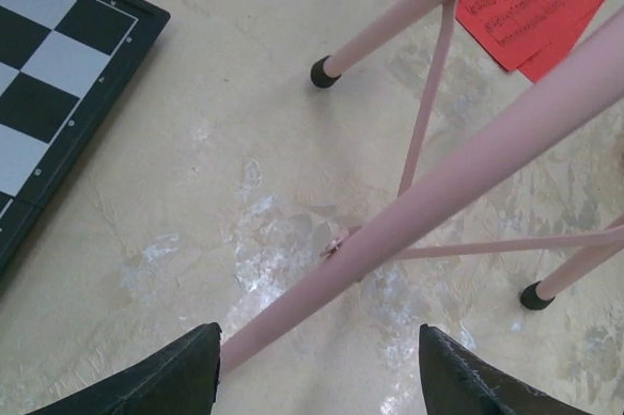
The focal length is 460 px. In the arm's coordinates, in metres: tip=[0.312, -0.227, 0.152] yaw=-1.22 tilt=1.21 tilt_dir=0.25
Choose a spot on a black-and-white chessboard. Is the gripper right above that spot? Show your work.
Black-and-white chessboard: pixel (6, 69)
Where the gripper would land: (264, 379)
Offset right in the picture ≈ -0.161 m
Offset up in the picture ≈ 0.164 m
Picture right, in the arm's axes = (cos(yaw), sin(yaw)) = (cos(-1.22), sin(-1.22)) = (0.344, -0.939)
Picture up, in the arm's axes = (-sin(yaw), cos(yaw)) = (0.939, 0.344)
Move = offset right × picture right + offset up × picture up = -0.161 × (0.344, -0.939) + 0.164 × (0.939, 0.344) = (0.099, 0.208) m
New position = tip + move = (0.312, -0.227) + (0.099, 0.208) = (0.411, -0.019) m
Distance to move = √(0.099² + 0.208²) = 0.230 m
Lined up (within 0.02 m)? 0.230 ≥ 0.02, so no
